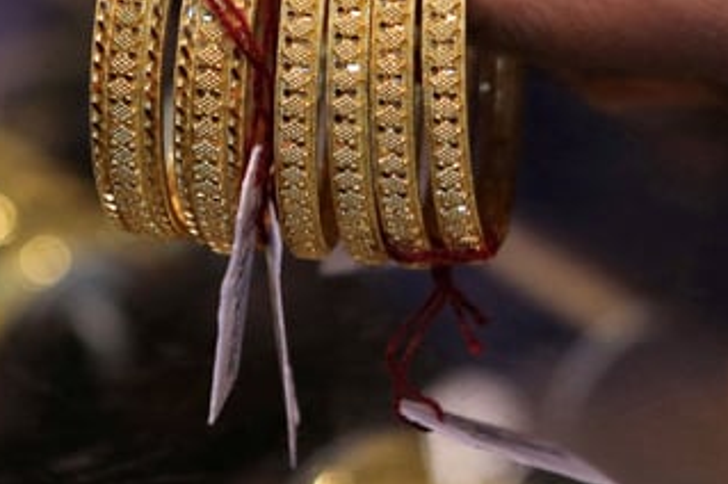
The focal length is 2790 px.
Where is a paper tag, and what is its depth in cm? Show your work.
Position in the image: (236, 284)
Opposite edges: (211, 425), (259, 144)
Apparent size = sqrt((259 - 211)^2 + (425 - 144)^2) = 285 px
Real size: about 4.1 cm
Depth = focal length * real size / apparent size = 2790 * 4.1 / 285 = 40.1 cm
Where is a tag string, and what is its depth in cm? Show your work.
Position in the image: (418, 332)
Opposite edges: (393, 409), (457, 284)
Apparent size = sqrt((457 - 393)^2 + (409 - 284)^2) = 140 px
Real size: about 2.2 cm
Depth = focal length * real size / apparent size = 2790 * 2.2 / 140 = 43.8 cm
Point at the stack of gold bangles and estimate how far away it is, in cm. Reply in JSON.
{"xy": [325, 37], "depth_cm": 38.8}
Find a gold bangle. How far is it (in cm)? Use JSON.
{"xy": [306, 39], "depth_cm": 38.7}
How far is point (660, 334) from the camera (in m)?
0.47
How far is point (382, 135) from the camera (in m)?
0.39
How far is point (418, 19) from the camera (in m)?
0.39
